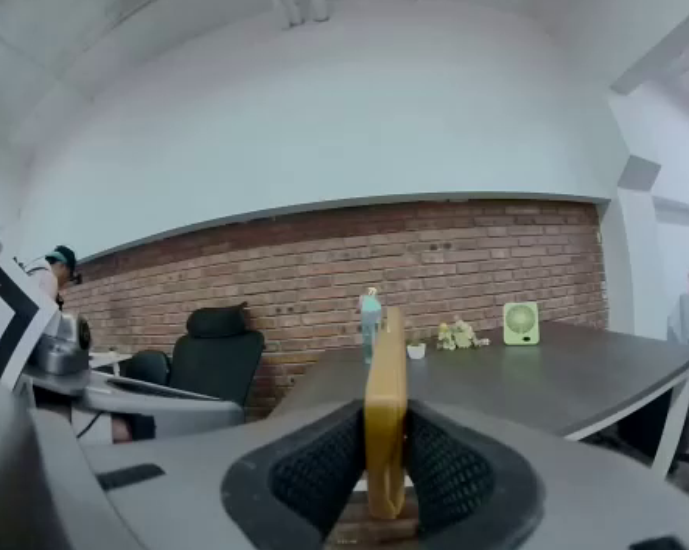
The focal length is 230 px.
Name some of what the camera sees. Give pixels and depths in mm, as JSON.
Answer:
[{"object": "table", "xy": [565, 372], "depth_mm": 393}, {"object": "calculator", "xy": [386, 396], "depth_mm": 88}]

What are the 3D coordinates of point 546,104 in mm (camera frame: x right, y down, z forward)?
(1099, -1032, 878)

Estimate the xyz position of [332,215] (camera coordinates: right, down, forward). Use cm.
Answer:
(-6.4, -29.1, 114.6)

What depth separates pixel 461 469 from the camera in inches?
2.14

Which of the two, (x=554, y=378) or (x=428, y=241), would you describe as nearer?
(x=554, y=378)

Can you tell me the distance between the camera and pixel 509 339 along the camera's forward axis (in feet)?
2.34

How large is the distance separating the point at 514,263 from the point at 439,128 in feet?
2.53

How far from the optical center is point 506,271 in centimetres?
99.5

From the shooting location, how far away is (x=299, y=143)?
1.05 meters

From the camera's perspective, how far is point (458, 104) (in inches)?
37.73

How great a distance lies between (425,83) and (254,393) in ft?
6.04

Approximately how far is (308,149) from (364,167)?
0.28 meters

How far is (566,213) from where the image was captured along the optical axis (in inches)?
37.55

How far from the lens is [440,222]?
1.06 m

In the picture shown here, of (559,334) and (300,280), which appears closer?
(559,334)

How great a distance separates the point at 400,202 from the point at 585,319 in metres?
1.26

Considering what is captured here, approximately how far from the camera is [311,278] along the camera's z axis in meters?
1.14

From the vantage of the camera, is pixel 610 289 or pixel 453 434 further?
pixel 610 289
